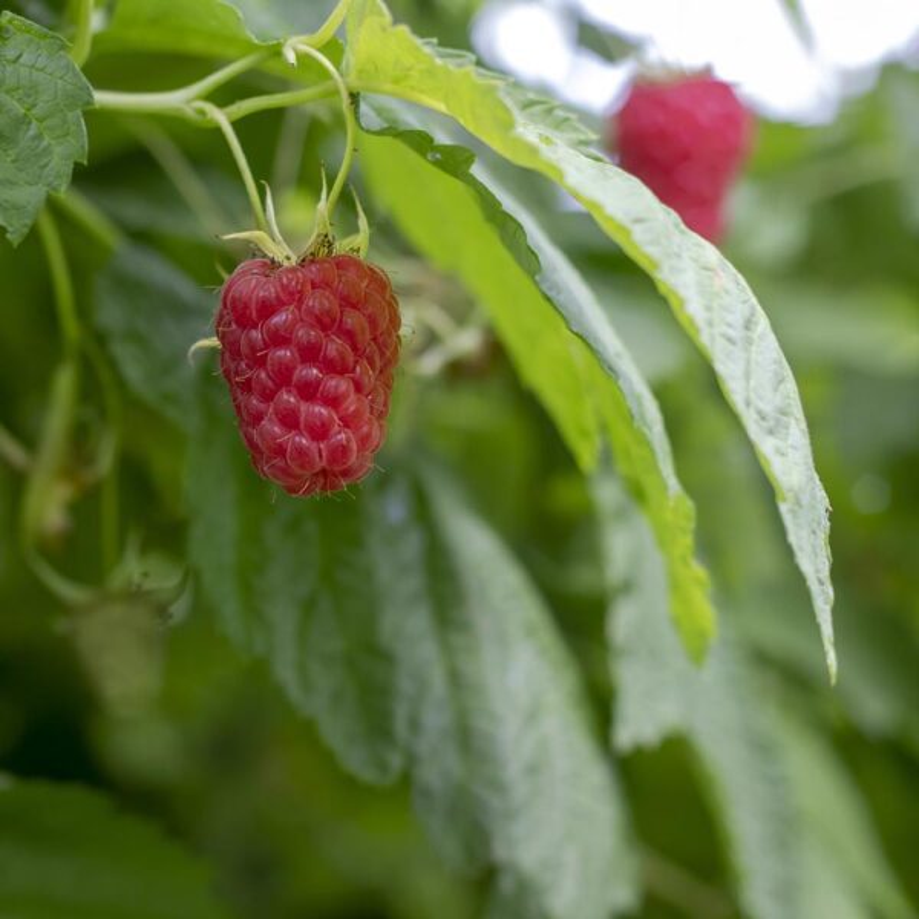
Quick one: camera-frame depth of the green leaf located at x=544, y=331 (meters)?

0.258 m

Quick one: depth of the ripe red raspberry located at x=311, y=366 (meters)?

0.226 m

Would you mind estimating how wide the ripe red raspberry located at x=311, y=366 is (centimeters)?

1.7 cm

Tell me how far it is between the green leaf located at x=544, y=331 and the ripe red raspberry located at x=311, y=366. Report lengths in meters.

0.040 m

